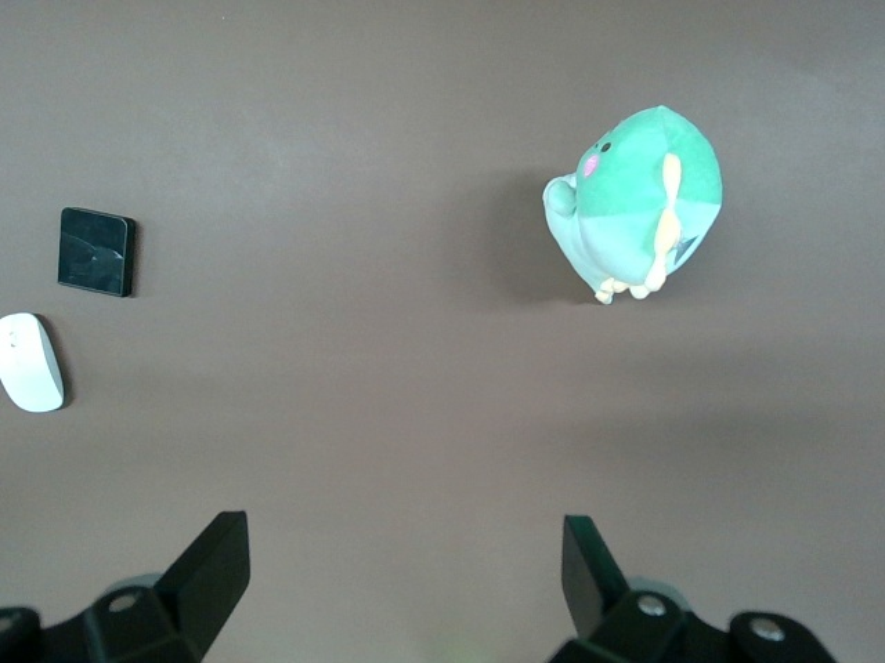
the mouse depth - 57.7 cm
breadth of the phone - 7.8 cm
